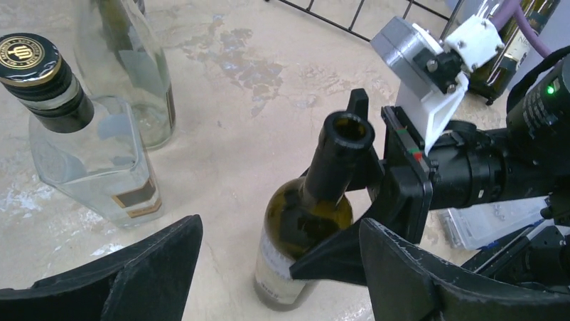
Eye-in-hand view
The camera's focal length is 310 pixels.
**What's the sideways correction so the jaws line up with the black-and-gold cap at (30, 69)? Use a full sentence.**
Compared with the fingertips, the black-and-gold cap at (30, 69) sits off to the side by 11.5 centimetres to the left.

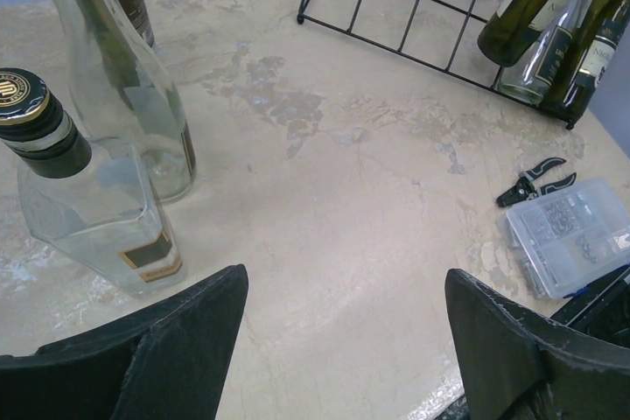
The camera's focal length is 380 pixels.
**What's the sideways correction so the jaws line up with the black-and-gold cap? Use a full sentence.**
Compared with the fingertips, the black-and-gold cap sits off to the side by 13.8 centimetres to the left.

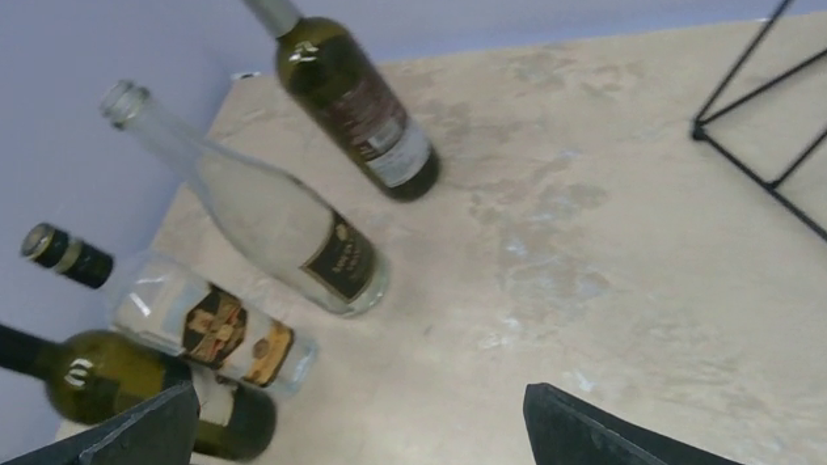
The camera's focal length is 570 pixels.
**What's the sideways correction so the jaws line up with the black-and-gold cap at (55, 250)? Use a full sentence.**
Compared with the fingertips, the black-and-gold cap at (55, 250) sits off to the side by 20.4 centimetres to the left.

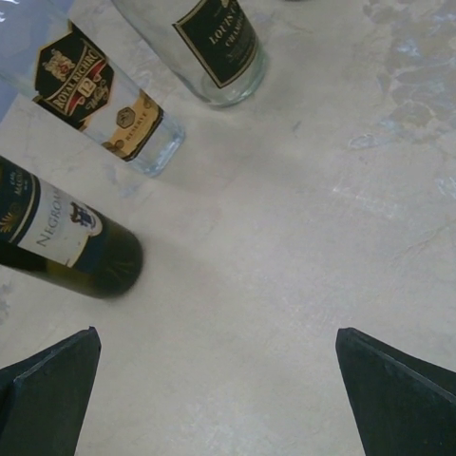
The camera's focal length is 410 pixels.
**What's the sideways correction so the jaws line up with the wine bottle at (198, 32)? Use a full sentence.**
Compared with the fingertips, the wine bottle at (198, 32) sits off to the side by 1.5 centimetres to the left.

